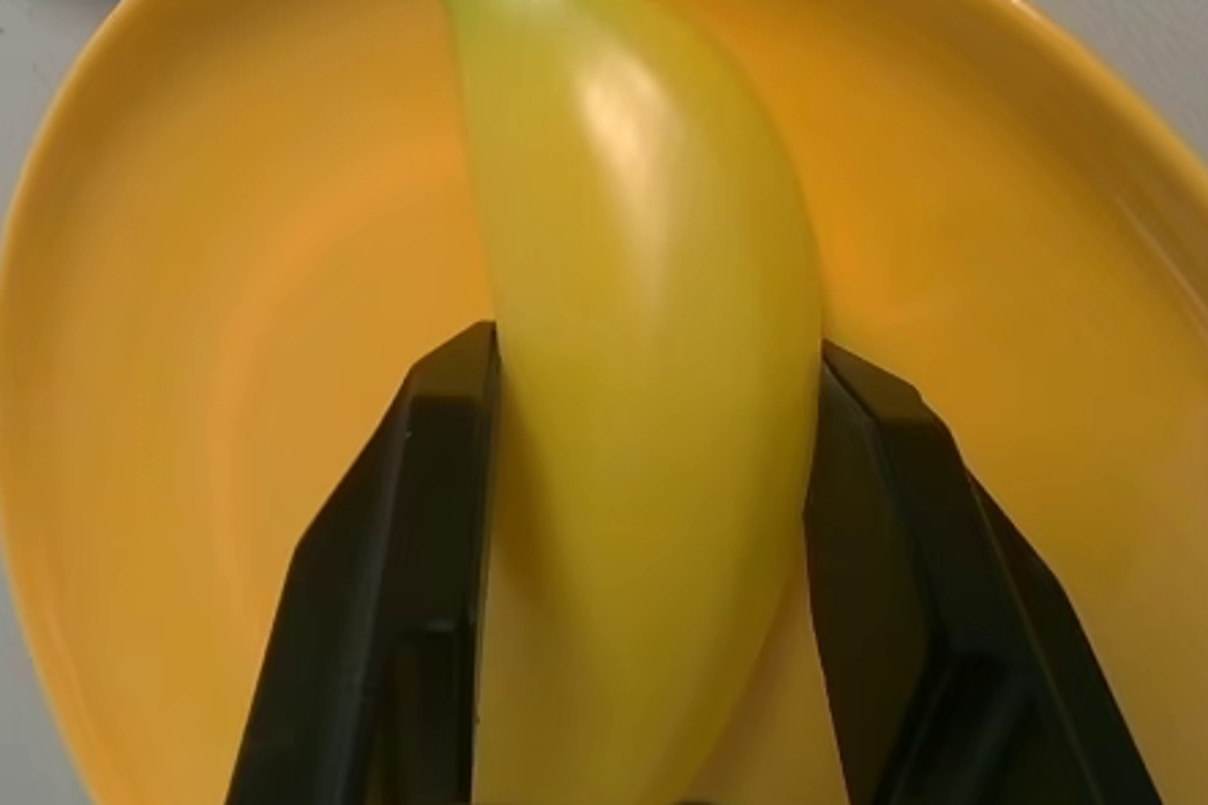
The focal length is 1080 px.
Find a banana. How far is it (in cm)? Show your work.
Location: (644, 252)
Edge pixels: (498, 331), (821, 298)
Apparent size = √((821 - 498)² + (331 - 298)²) = 325 px
Actual size ≈ 3.4 cm
Depth = focal length · actual size / apparent size = 1080 · 3.4 / 325 = 11.3 cm
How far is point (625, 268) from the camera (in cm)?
10.5
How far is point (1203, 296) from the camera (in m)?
0.111
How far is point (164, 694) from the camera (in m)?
0.198
